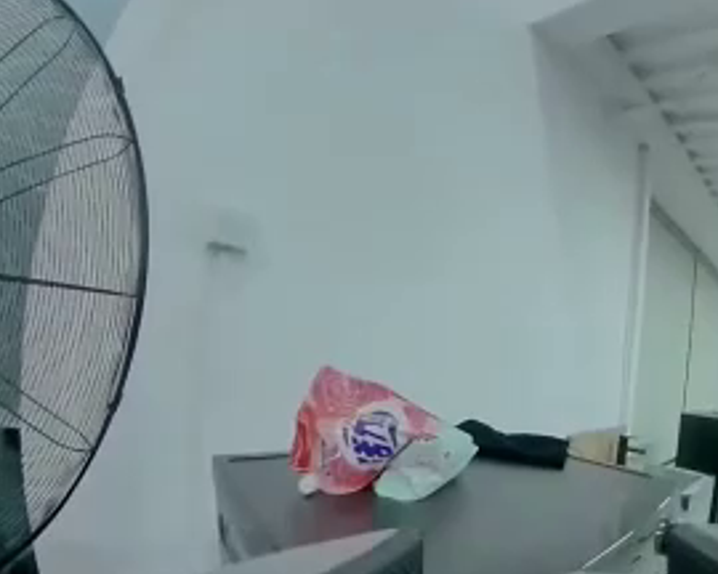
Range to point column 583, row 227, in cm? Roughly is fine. ~165 centimetres
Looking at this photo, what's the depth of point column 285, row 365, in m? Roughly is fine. ~0.99 metres
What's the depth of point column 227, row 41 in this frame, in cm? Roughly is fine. ~93 centimetres
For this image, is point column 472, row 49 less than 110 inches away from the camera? Yes
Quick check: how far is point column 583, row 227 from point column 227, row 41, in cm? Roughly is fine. ~154 centimetres
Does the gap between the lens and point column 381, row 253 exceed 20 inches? Yes
